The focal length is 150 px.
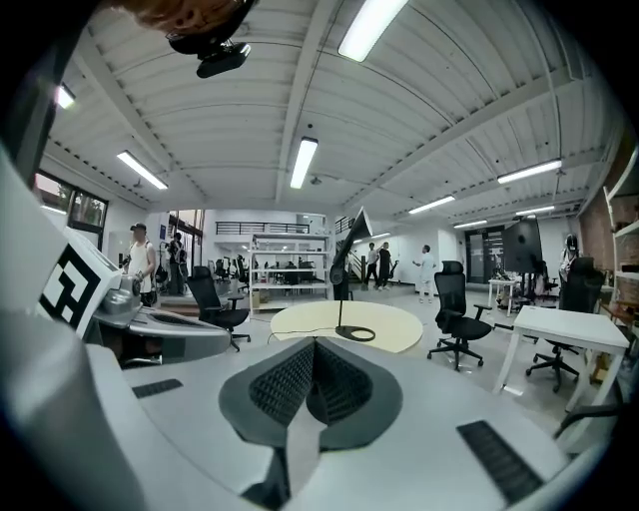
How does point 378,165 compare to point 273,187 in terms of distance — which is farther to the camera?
point 273,187

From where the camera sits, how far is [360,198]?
3522 mm

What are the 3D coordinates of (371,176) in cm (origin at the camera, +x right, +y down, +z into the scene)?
(116.1, -178.2, 280.9)

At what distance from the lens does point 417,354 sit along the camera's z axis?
1.576m

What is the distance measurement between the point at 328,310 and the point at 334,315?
5.26 inches

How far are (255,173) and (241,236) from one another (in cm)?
466.1

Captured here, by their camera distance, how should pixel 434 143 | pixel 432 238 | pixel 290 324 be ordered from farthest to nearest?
pixel 432 238 → pixel 434 143 → pixel 290 324

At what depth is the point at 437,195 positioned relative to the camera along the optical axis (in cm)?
319.3

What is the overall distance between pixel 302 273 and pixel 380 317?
11.487 feet

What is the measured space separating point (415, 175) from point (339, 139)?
6.035 ft

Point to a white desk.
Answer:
(570, 324)

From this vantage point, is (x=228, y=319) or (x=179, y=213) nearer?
(x=228, y=319)

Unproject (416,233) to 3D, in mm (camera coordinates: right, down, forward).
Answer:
(3726, -1056, 4963)

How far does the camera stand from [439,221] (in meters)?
4.415

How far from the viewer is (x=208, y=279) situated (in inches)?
76.73

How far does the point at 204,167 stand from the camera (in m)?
2.146

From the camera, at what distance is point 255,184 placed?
304.8cm

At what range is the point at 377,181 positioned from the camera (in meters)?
2.855
